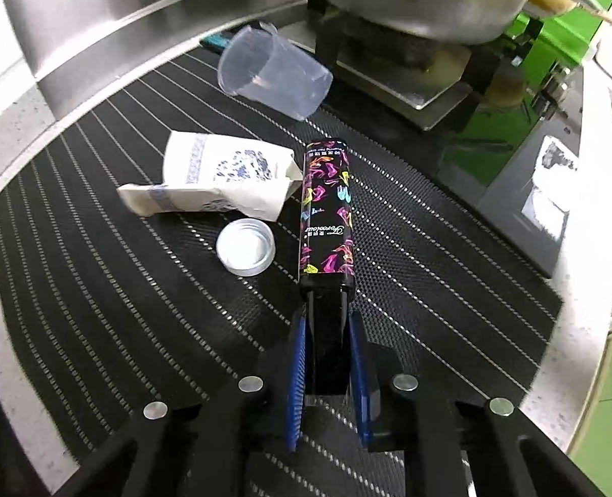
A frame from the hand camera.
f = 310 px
**Question:** Looking at this photo, what's the depth of the surface at 458,71 (inches)? Round it. Tell me briefly.
**Answer:** The surface at 458,71 sits 11 in from the camera.

**Question:** Let me know the depth of the surface at 266,365. Use inches. Round it. Tell me briefly.
**Answer:** The camera is separated from the surface at 266,365 by 3 in.

**Question:** How far does the camera sit from the surface at 378,221 (inches)? Round it. Tell me briefly.
**Answer:** From where the picture was taken, the surface at 378,221 is about 8 in away.

**Question:** Depth estimate for the surface at 276,411, please. Use inches. Round it. Tell me briefly.
**Answer:** The surface at 276,411 lies at roughly 3 in from the camera.

**Question:** camera to the surface at 291,398 distance pls
Use inches. Round it. Tell me briefly.
**Answer:** The depth of the surface at 291,398 is 3 in.

